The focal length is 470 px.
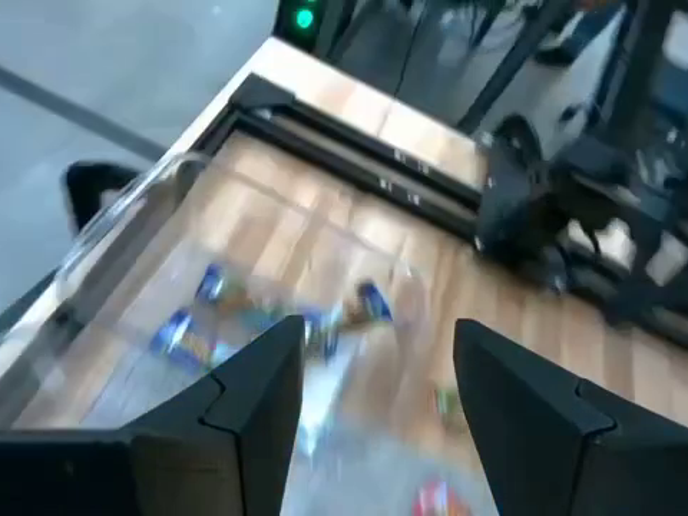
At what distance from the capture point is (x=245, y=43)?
6.186 ft

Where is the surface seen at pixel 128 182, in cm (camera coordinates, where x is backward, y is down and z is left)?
(-42.2, -6.8, 19.6)

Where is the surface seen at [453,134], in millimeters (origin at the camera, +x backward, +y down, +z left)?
(-656, -175, -155)

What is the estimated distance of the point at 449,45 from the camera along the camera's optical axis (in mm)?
2400

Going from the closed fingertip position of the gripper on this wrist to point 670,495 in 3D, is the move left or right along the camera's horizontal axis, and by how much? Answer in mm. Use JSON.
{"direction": "right", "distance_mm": 23}

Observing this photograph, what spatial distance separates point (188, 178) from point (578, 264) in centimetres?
46.5

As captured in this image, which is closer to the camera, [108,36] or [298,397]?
[298,397]

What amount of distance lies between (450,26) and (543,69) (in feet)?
1.98

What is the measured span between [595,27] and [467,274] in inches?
103.90

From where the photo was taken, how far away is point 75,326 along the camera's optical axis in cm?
37.0

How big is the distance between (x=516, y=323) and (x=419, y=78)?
188.6 cm

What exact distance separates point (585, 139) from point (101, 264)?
459 millimetres

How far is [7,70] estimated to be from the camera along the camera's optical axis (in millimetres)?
1459

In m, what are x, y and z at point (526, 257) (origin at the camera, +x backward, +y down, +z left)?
(-0.547, -0.001, -0.216)

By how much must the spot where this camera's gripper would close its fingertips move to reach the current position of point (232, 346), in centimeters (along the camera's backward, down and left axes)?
(-29.7, 5.7, 10.8)

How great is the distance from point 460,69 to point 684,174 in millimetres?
2266

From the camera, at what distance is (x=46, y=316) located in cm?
35.8

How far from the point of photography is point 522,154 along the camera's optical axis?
631 millimetres

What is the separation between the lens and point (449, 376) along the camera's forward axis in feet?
1.49

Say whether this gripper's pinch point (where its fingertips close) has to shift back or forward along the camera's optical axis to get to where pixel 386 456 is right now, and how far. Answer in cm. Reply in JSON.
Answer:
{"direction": "forward", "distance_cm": 28.6}

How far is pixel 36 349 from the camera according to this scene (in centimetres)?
34.4

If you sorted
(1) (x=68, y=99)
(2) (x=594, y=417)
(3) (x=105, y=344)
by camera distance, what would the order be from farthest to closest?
(1) (x=68, y=99)
(3) (x=105, y=344)
(2) (x=594, y=417)

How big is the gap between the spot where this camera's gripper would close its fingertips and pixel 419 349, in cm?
36.4

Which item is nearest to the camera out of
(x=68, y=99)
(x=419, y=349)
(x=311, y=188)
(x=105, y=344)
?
(x=105, y=344)

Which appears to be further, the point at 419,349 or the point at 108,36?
the point at 108,36

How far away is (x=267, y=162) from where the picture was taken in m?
0.53

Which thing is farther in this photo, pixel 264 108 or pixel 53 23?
pixel 53 23
